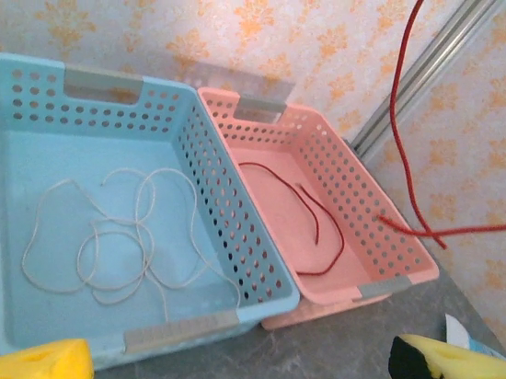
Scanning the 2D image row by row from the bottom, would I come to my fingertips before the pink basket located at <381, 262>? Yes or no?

yes

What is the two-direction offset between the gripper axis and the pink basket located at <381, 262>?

right 7.1 inches, then down 6.9 inches

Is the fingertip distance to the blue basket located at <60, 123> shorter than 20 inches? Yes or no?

yes

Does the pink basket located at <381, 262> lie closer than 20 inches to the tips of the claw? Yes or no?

yes

